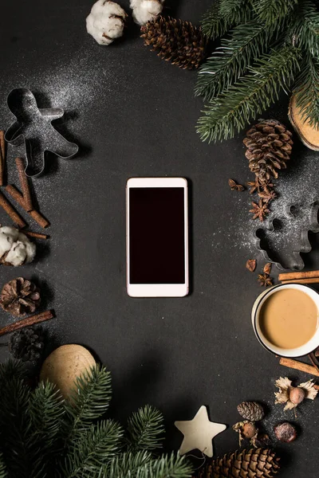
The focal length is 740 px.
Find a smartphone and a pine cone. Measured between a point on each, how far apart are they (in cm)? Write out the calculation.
Smartphone: pixel (156, 237), depth ≈ 91.3 cm
Pine cone: pixel (175, 41), depth ≈ 87.9 cm
Gap across the image ≈ 23.4 cm
Depth gap = 91.3 − 87.9 = 3.4 cm
Straight-line distance = √(gap across the image² + depth gap²) = √(23.4² + 3.4²) = 23.6 cm
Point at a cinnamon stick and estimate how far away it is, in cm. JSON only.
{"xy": [24, 184], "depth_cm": 91.7}
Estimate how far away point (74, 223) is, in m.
0.923
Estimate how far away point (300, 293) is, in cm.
88.7
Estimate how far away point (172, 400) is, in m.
0.915
